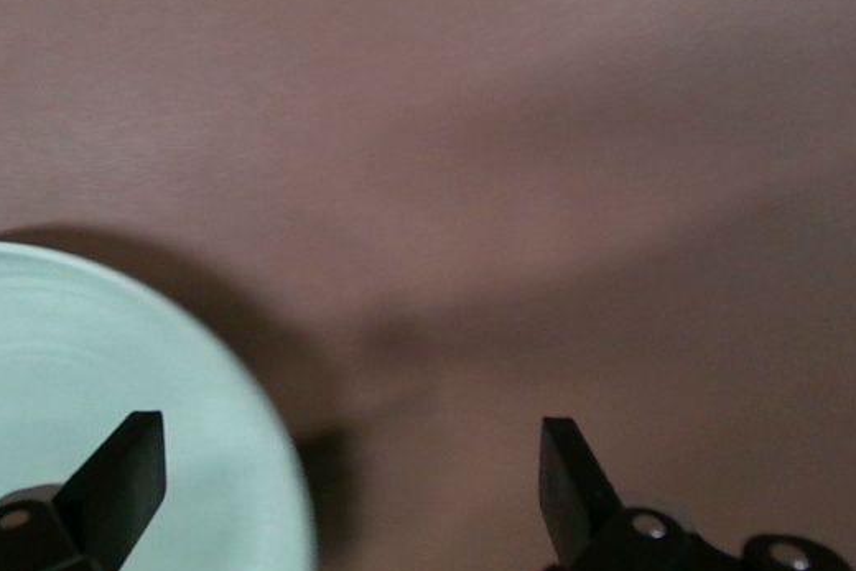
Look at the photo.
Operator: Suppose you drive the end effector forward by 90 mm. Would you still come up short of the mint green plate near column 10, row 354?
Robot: no
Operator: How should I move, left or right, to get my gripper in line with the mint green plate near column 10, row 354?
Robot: left
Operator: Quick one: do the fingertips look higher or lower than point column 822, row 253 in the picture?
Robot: lower
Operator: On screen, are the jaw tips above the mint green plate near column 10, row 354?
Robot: no
